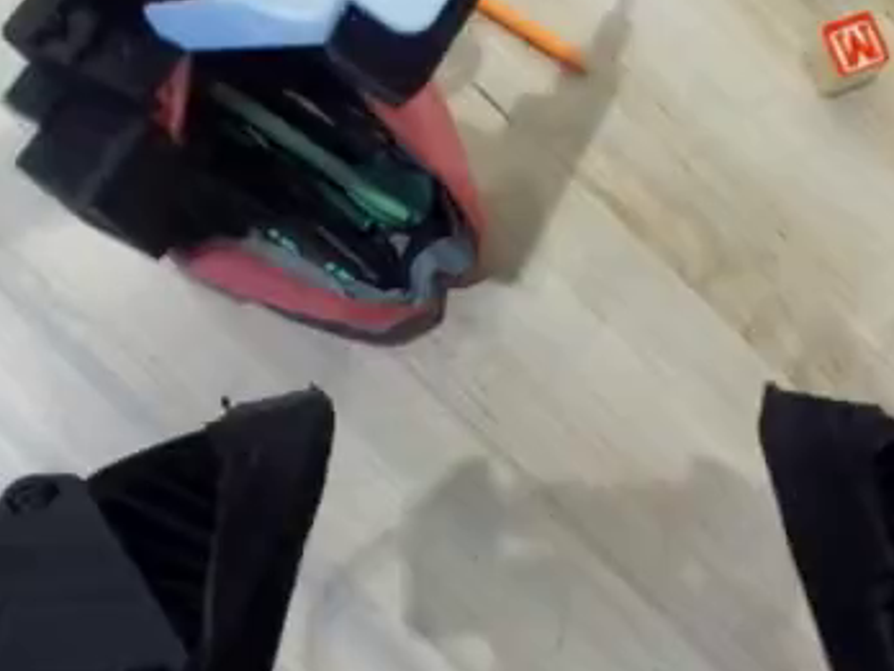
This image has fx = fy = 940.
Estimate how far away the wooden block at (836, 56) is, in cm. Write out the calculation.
Actual span ≈ 4.0 cm
Endpoints: (809, 68), (882, 37)
Span in pixels = √((882 − 809)² + (68 − 37)²) = 79 px
Depth = focal length × actual span / span in pixels = 940 × 4.0 / 79 = 47.6 cm
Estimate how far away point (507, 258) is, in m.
0.50
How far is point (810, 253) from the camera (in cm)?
50.9
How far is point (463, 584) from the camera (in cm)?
48.0
